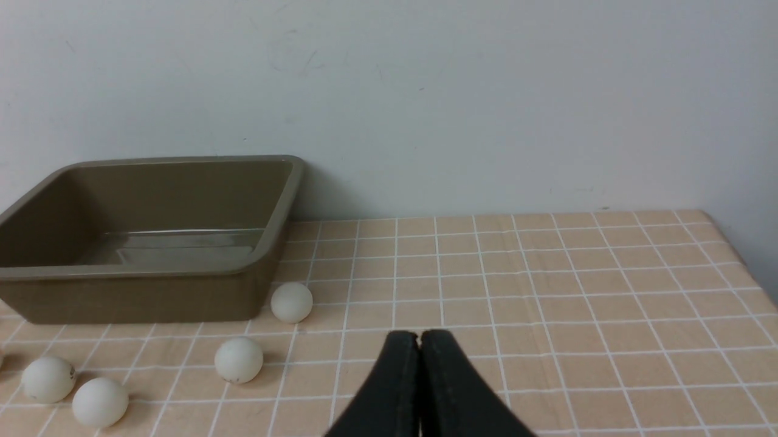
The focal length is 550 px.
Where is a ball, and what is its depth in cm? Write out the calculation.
Pixel: (293, 298)
Edge pixels: (270, 303), (312, 303)
Apparent span = 312 - 270 = 42 px
Physical span ≈ 4.0 cm
Depth = focal length × physical span / apparent span = 550 × 4.0 / 42 = 52.4 cm
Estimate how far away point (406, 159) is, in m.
0.66
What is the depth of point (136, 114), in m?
0.64
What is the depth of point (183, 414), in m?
0.46
